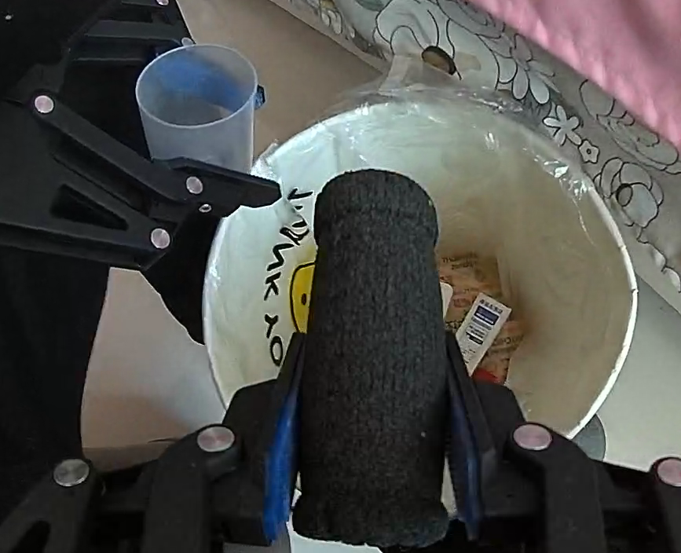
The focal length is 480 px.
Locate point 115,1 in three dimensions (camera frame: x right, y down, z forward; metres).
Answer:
(-0.047, -0.054, 0.078)

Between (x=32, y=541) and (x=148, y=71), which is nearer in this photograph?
(x=32, y=541)

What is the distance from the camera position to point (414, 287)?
10.1 cm

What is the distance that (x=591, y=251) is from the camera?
0.836 ft

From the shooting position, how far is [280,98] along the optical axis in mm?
681

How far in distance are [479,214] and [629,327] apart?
0.19 m

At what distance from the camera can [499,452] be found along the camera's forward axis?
0.257ft

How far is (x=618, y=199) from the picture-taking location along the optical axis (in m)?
0.24

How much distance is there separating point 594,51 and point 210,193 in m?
0.15

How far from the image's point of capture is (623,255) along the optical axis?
0.747 feet

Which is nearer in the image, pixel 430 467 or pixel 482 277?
pixel 430 467

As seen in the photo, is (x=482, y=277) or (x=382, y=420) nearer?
(x=382, y=420)

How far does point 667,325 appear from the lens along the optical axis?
1.550ft

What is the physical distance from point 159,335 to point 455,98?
538mm

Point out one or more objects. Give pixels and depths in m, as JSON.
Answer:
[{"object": "black sock", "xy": [374, 346], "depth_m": 0.092}]

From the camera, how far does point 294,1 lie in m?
0.34

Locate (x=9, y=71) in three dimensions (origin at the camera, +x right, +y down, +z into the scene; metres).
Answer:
(-0.078, -0.045, 0.085)

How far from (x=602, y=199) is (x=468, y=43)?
4.88 inches
